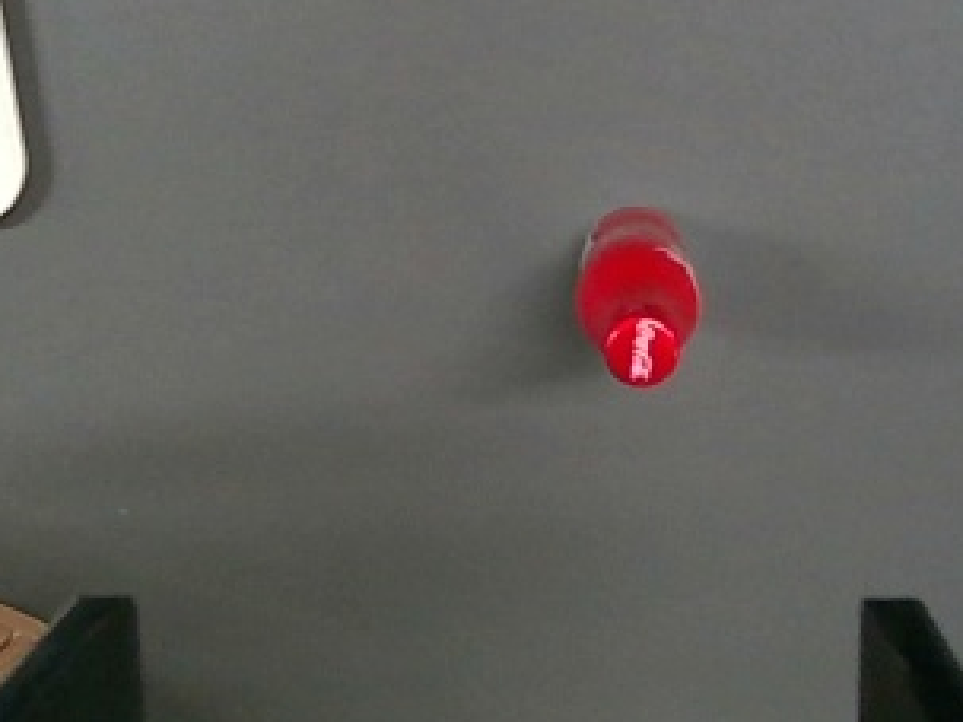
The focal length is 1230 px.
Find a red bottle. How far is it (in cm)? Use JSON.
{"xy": [634, 287], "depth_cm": 46.9}
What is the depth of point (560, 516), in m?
0.644
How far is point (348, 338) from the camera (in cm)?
63.3
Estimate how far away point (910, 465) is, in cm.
63.5
